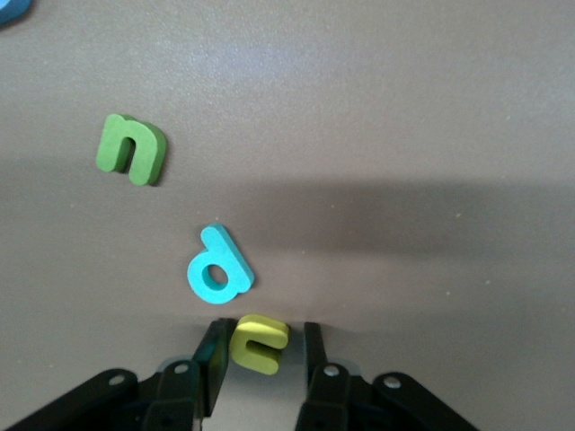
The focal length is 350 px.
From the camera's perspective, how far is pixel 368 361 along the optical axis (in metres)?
0.158

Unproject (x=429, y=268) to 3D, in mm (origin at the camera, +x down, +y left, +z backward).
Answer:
(22, -59, -147)

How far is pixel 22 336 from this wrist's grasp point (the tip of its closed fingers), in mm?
121

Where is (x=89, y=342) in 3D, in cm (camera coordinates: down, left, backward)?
(6.1, 9.7, -16.8)

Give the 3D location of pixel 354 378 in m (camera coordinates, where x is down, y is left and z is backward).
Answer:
(0.056, -0.022, -0.120)

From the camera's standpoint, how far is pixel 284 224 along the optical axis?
0.483ft

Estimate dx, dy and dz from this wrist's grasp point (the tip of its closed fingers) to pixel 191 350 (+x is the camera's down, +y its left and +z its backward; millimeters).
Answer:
(4, 36, 0)

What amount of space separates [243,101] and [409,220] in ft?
0.271

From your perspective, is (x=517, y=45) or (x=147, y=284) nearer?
(x=517, y=45)

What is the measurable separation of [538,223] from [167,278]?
15.9 centimetres

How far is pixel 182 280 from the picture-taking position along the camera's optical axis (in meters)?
0.157

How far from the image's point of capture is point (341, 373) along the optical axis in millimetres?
115

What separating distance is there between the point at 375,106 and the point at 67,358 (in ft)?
0.611

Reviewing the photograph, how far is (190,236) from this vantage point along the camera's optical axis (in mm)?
152

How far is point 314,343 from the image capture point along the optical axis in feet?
0.448

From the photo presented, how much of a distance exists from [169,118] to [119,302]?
88mm

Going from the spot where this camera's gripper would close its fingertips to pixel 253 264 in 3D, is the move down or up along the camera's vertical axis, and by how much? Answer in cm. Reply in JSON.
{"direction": "up", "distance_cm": 3.9}

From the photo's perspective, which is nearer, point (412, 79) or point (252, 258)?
point (412, 79)

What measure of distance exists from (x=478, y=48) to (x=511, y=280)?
0.094 m

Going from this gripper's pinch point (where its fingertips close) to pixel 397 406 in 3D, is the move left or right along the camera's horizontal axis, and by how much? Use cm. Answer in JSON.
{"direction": "right", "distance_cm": 4.1}

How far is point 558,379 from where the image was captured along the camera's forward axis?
153 millimetres

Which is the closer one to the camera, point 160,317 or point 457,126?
point 457,126

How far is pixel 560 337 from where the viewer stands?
14.8cm

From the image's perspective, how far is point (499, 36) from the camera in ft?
0.414

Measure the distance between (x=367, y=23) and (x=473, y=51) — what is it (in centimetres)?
4.0
